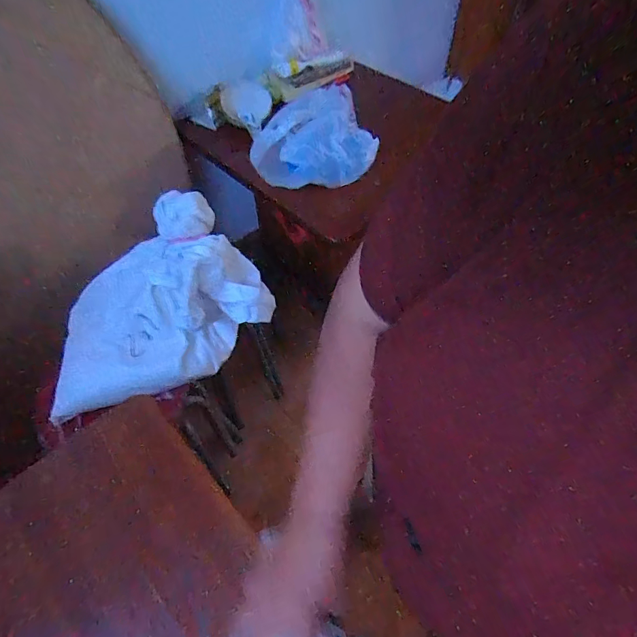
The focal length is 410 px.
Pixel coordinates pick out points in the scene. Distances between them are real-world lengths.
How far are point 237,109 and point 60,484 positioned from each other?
0.935 metres

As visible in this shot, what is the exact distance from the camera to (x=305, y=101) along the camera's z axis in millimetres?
908

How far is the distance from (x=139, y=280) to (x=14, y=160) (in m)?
0.264

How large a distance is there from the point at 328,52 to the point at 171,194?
2.478 feet

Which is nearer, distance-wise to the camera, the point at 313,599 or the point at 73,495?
the point at 313,599

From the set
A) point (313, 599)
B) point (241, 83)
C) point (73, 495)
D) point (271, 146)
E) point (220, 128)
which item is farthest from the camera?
point (220, 128)

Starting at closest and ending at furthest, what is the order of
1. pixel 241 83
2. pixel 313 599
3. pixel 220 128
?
pixel 313 599 < pixel 241 83 < pixel 220 128

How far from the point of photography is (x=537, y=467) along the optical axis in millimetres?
337

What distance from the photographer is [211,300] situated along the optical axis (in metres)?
0.693

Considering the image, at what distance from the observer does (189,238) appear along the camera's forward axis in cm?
74.0

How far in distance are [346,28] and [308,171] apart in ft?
1.697

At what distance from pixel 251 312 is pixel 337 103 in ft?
1.762

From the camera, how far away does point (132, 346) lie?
2.443ft

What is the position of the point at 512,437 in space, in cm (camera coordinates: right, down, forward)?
(16.7, 10.2, 35.0)

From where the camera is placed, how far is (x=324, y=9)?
3.357ft

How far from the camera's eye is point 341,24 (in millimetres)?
1089

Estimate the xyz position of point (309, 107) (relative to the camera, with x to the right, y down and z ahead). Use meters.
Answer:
(-0.018, -0.454, 0.880)

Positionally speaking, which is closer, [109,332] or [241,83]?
[109,332]

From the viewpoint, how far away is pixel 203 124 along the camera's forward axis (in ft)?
3.504

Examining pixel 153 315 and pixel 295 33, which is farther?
pixel 295 33

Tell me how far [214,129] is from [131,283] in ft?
1.884

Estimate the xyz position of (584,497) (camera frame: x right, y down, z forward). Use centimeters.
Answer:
(20.7, 13.9, 31.7)

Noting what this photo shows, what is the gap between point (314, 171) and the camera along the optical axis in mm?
896
